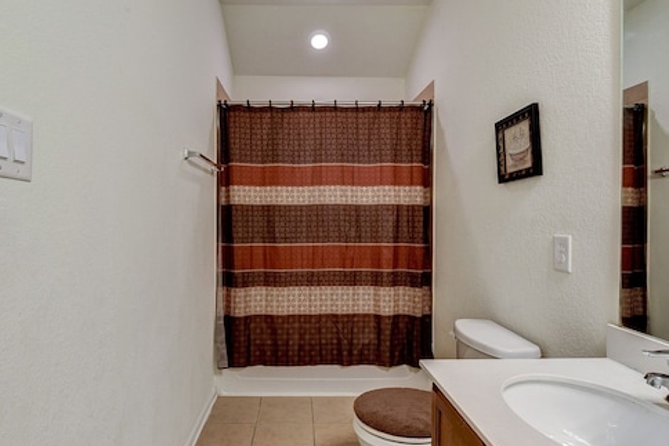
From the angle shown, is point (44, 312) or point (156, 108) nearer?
point (44, 312)

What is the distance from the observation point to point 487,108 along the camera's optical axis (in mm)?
1706

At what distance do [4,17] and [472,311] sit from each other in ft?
6.48

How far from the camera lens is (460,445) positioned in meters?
0.82

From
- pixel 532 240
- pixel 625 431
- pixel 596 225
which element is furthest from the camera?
pixel 532 240

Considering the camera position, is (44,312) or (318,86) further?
(318,86)

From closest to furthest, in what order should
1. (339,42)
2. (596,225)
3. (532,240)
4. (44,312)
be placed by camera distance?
(44,312) → (596,225) → (532,240) → (339,42)

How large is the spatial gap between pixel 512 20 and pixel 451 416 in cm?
152

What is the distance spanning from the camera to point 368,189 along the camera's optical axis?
2339mm

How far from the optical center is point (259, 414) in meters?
2.05

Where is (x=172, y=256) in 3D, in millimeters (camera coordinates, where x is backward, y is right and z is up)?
(-1442, -701, -142)

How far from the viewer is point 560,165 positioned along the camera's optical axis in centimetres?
126

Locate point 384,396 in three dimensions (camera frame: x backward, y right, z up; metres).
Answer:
(-1.48, 0.20, -0.73)

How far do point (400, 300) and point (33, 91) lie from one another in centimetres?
214

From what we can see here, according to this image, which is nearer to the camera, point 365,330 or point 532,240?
point 532,240

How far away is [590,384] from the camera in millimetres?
924

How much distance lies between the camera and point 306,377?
232cm

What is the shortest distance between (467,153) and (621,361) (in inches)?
45.1

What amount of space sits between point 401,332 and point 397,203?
86 cm

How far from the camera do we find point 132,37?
1.07 meters

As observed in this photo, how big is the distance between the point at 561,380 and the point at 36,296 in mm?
1248

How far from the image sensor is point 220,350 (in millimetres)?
2227

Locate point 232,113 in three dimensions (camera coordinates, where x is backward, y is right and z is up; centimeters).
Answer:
(-226, -68, 72)
